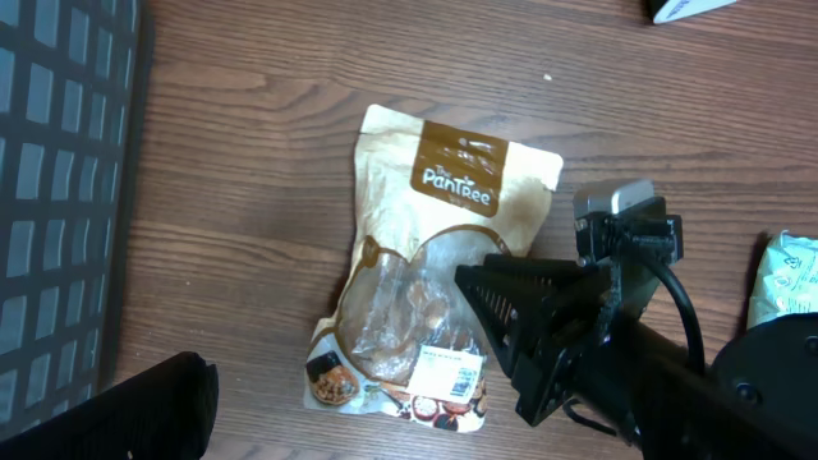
How far across, left or right, is the white sticker at column 447, row 368 from the jaws, in inches? No need to be exact. Return JSON. Use signs: + is right.
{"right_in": 1}
Looking at this frame, how far are the fingertips from the packet at column 455, row 185, in inches? No need to be exact. Return JSON.
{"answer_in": 9}
Forward distance along the approach axis, fingertips to the white sticker at column 447, row 368, in inches? No need to be exact. Return JSON.
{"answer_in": 6}
